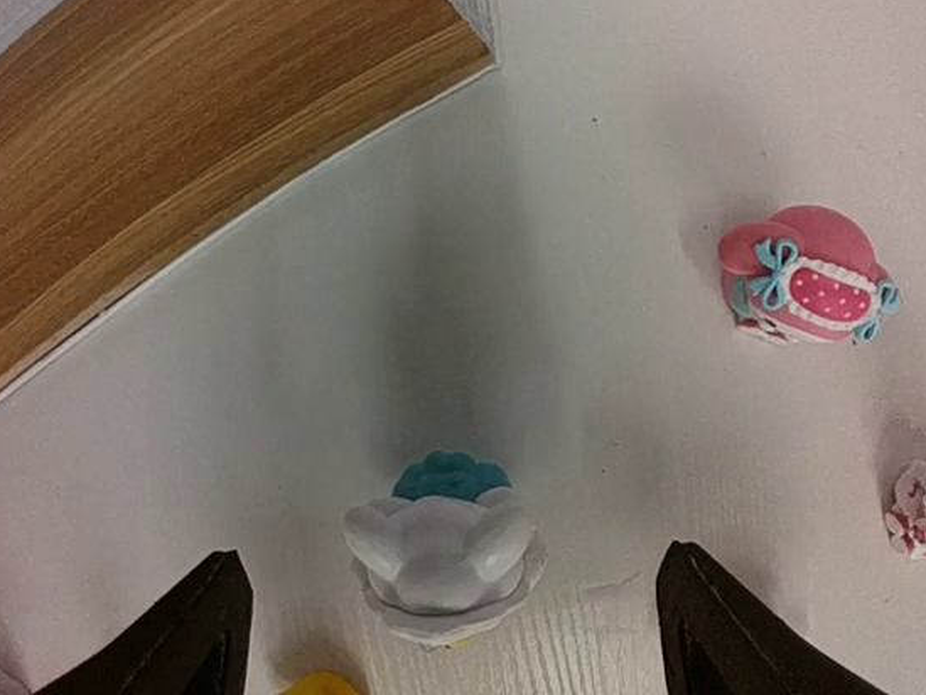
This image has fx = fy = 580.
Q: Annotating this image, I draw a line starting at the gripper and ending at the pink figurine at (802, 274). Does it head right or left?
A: Right
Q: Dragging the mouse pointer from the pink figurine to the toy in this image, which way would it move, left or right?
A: Left
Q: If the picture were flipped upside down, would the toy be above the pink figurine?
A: Yes
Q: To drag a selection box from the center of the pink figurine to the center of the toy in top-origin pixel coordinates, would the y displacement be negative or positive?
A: Positive
